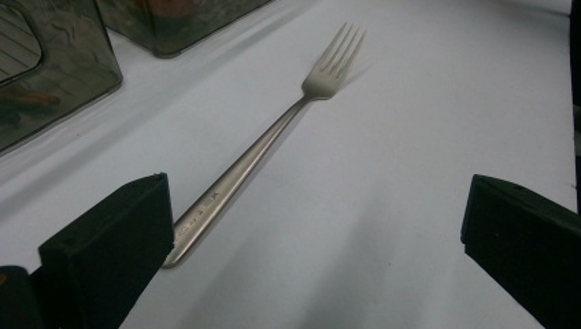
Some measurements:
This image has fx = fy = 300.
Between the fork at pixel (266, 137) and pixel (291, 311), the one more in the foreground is pixel (291, 311).
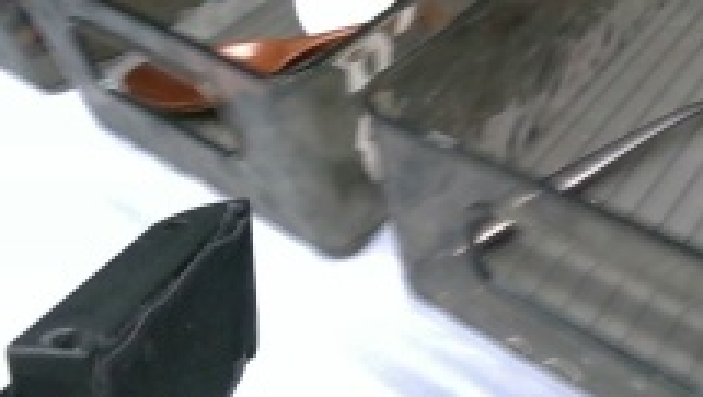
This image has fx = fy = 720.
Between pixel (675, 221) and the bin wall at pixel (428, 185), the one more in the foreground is the bin wall at pixel (428, 185).
